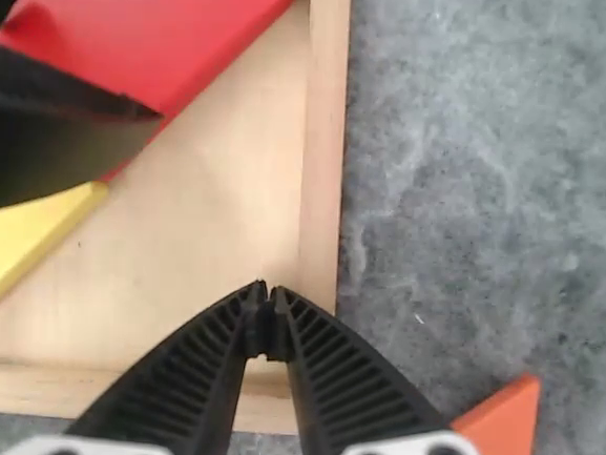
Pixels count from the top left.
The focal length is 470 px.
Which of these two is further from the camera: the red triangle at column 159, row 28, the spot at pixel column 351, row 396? The red triangle at column 159, row 28
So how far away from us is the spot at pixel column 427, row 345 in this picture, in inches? 5 in
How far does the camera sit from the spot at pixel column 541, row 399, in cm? 12 cm
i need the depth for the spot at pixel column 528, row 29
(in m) 0.12 m
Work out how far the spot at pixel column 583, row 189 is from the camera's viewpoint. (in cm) 12 cm
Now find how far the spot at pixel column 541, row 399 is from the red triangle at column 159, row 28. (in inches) 5 in
